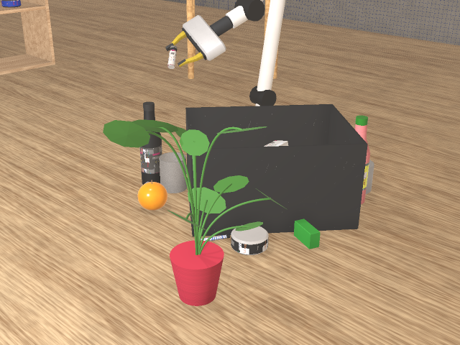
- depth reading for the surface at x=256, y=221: 136 cm
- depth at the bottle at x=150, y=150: 156 cm
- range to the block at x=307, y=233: 131 cm
